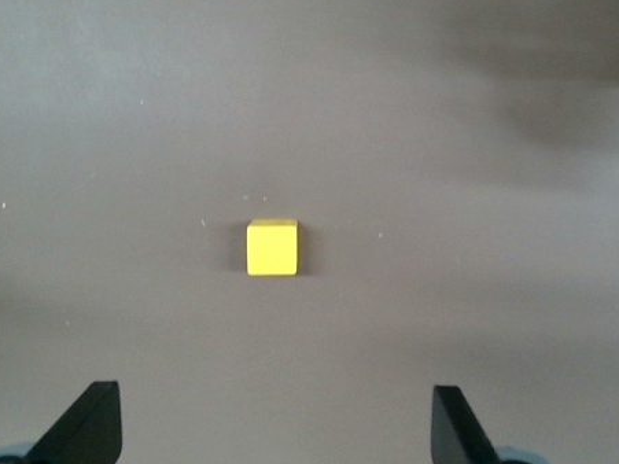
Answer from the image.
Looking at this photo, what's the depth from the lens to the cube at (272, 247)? ~53.5 cm
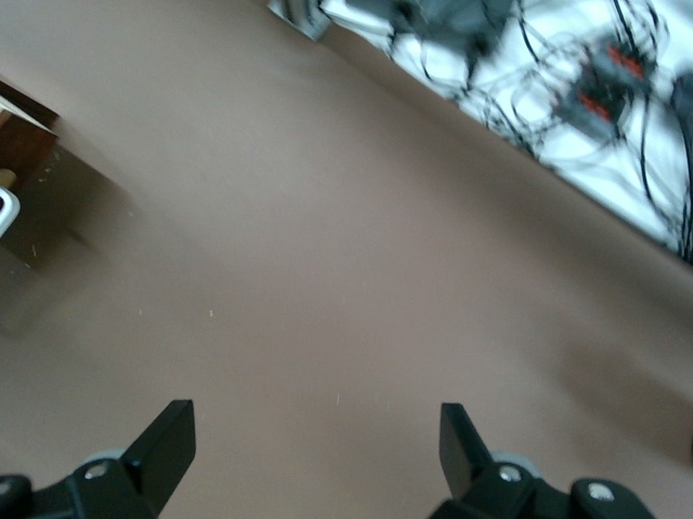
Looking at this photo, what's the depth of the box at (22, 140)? ~50.8 cm
